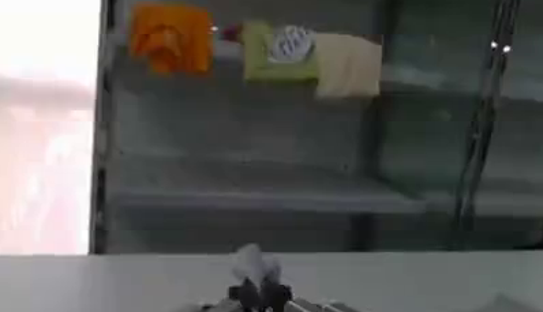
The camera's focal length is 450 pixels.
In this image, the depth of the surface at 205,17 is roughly 1.0 meters.
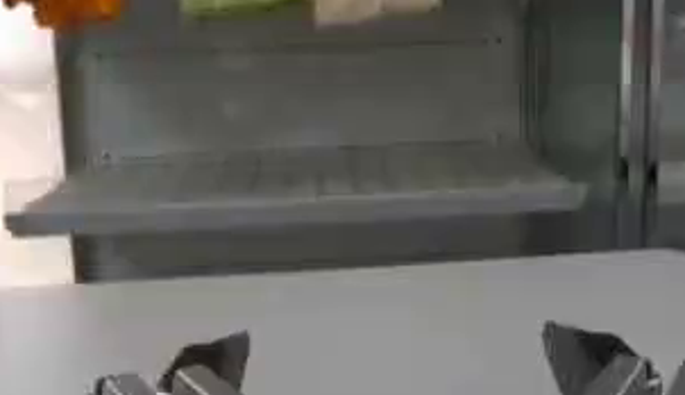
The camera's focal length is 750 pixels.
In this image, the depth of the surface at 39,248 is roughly 1.8 meters.
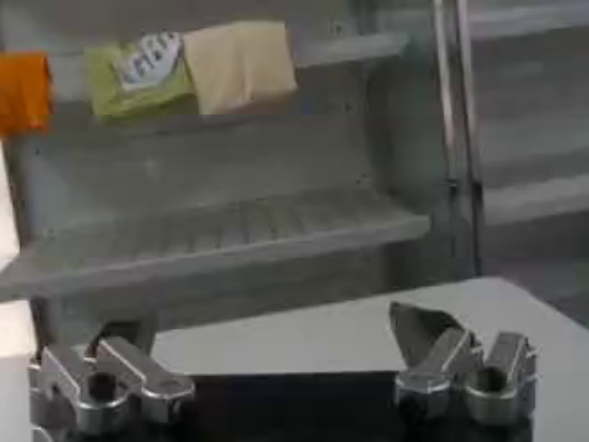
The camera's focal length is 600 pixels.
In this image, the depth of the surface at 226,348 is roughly 0.6 meters.
